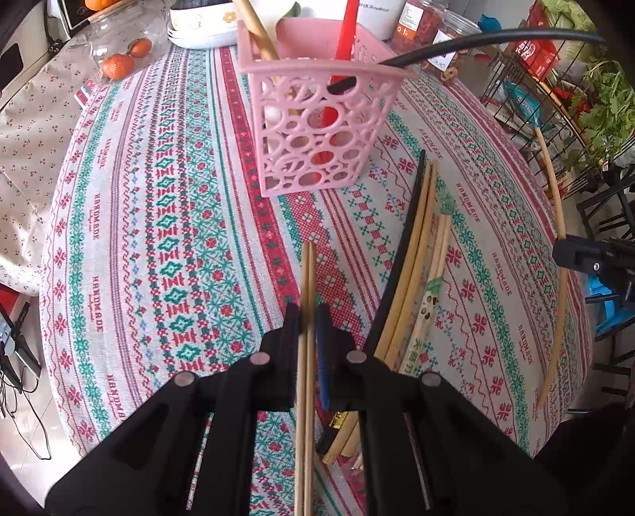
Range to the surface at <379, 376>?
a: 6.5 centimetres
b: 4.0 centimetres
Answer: a
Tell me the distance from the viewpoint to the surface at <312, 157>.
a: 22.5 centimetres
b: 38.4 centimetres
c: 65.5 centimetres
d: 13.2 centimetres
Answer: d
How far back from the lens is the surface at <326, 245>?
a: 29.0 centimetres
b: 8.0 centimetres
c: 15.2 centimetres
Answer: c
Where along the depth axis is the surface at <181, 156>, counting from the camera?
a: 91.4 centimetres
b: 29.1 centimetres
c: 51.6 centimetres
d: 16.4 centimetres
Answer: d
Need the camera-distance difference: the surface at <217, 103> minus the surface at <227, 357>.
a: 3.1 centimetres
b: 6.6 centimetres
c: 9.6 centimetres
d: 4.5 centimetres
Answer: b
